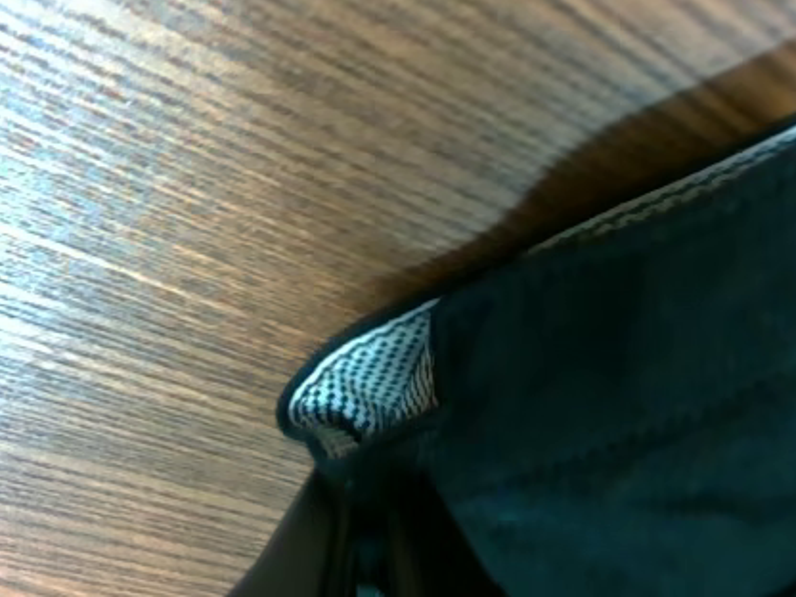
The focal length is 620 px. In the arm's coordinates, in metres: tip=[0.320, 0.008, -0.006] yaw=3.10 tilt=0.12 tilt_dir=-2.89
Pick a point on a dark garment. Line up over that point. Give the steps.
Dark garment: at (678, 408)
Where the gripper would land: (366, 444)
Gap right in the image ≈ 0.053 m
Gap up in the image ≈ 0.004 m
Image right, in the arm's axes = (cos(yaw), sin(yaw)) = (cos(3.10), sin(3.10)) = (-0.999, 0.042)
Image up, in the arm's axes = (-sin(yaw), cos(yaw)) = (-0.042, -0.999)
Move = gap right × image right + gap up × image up = 0.053 × (-0.999, 0.042) + 0.004 × (-0.042, -0.999) = (-0.053, -0.002) m
Goal = tip + move = (0.320, 0.008) + (-0.053, -0.002) = (0.267, 0.006) m
Distance to move = √((-0.053)² + (-0.002)²) = 0.053 m
Lined up before moving (within 0.02 m)? 0.053 ≥ 0.02, so no
